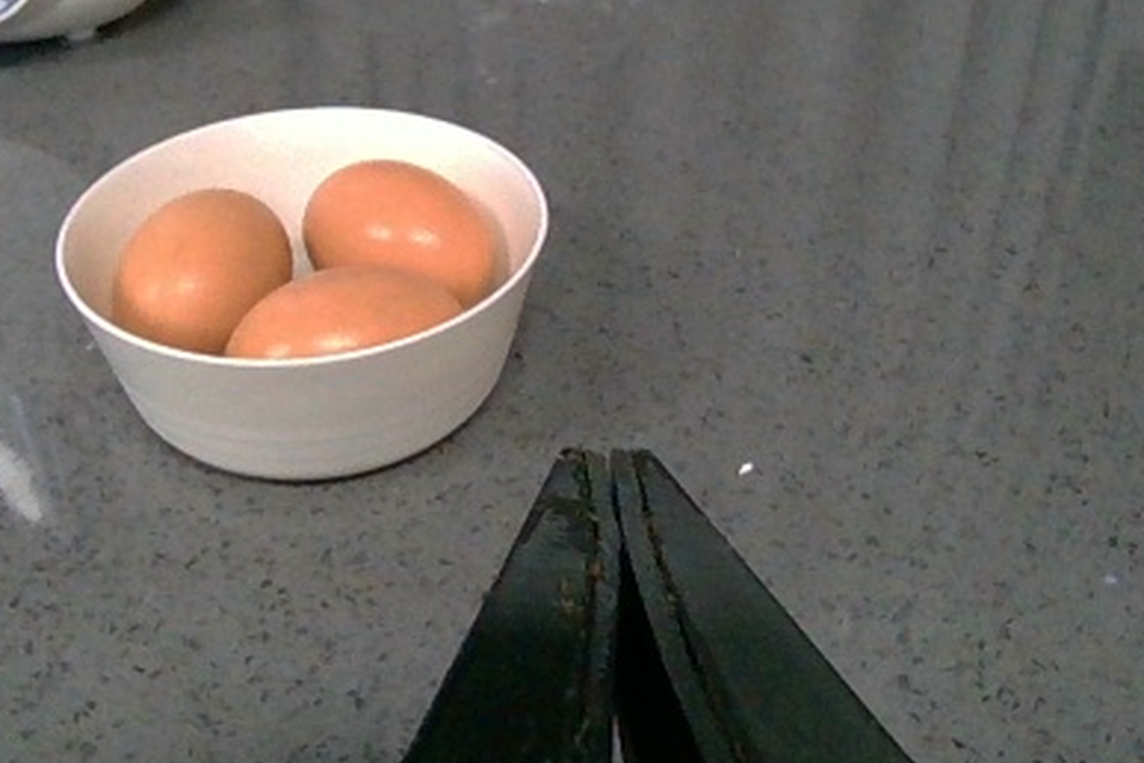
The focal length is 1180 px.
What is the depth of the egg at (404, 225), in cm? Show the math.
Real span: about 5.3 cm
Opposite edges: (308, 200), (499, 251)
Span in the image = sqrt((499 - 308)^2 + (251 - 200)^2) = 198 px
Distance = focal length * real span / span in the image = 1180 * 5.3 / 198 = 31.6 cm
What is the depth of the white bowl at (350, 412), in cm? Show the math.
Real span: about 10.3 cm
Opposite edges: (69, 292), (524, 292)
Span in the image = 524 - 69 = 455 px
Distance = focal length * real span / span in the image = 1180 * 10.3 / 455 = 26.7 cm
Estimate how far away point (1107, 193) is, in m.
0.380
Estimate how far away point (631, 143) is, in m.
0.419
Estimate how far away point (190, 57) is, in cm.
48.7
